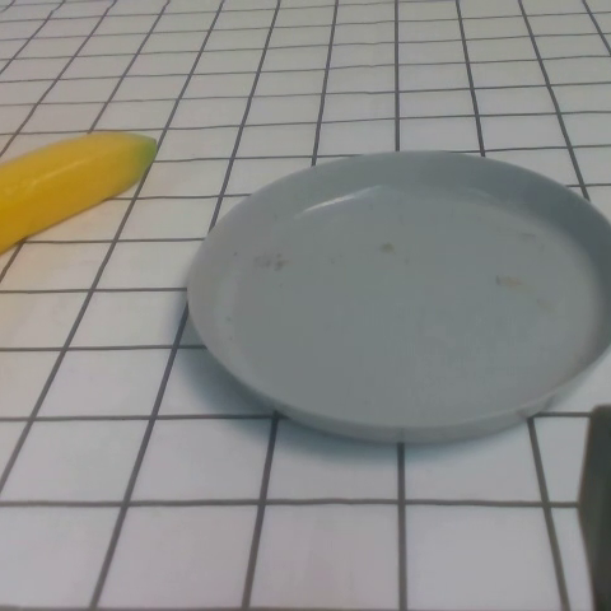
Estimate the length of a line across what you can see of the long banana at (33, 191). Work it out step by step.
Real span ≈ 3.7 cm
Edge pixels: (14, 160), (53, 224)
Span in pixels = √((53 − 14)² + (224 − 160)²) = 75 px
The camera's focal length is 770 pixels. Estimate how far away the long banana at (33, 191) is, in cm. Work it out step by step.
Distance from the camera = focal length × real span ÷ span in pixels = 770 × 3.7 ÷ 75 = 38.0 cm
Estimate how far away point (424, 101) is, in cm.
48.7
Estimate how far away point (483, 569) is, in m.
0.24
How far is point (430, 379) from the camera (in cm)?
30.4
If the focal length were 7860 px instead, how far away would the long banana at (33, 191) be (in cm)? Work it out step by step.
Distance from the camera = focal length × real span ÷ span in pixels = 7860 × 3.7 ÷ 75 = 387.8 cm
